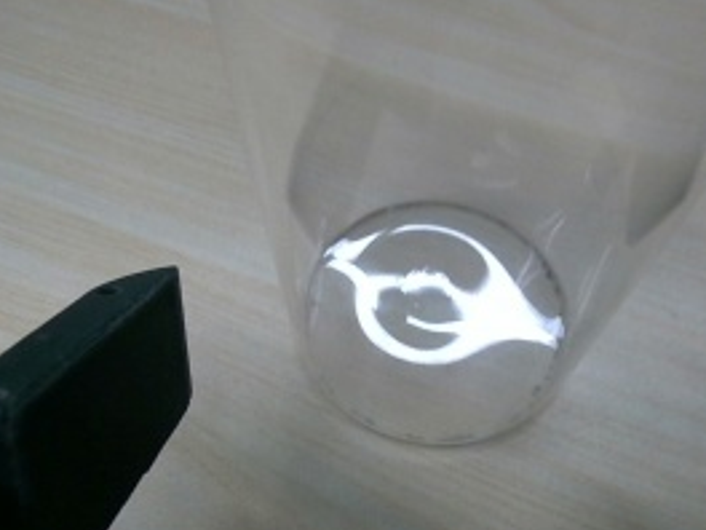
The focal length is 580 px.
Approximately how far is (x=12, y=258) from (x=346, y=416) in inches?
3.49

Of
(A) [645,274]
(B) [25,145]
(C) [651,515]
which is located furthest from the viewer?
(B) [25,145]

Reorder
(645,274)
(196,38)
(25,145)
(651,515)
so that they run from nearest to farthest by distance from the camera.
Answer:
1. (651,515)
2. (645,274)
3. (25,145)
4. (196,38)

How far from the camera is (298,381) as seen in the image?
0.126 meters

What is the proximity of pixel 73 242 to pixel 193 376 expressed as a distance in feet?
0.160

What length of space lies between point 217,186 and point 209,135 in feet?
0.063

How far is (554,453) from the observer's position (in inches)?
4.58

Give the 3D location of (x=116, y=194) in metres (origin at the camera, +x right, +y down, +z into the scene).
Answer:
(-0.060, -0.018, 0.155)

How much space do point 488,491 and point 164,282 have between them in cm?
7.3

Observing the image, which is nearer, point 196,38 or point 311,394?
point 311,394

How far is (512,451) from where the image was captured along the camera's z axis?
0.117 metres

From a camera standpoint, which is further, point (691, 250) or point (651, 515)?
point (691, 250)

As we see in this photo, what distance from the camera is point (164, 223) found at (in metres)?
0.150

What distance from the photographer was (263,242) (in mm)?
147

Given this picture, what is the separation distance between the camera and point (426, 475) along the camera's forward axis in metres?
0.115

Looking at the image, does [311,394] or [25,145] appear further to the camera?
[25,145]

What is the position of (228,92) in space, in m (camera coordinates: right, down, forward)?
(-0.037, -0.052, 0.176)

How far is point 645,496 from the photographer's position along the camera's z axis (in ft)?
0.364

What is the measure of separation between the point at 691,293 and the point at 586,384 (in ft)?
0.129

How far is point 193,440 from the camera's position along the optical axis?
12.0 cm

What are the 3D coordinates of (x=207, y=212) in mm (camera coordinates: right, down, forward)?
(-37, -13, 152)

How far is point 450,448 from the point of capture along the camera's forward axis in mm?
118
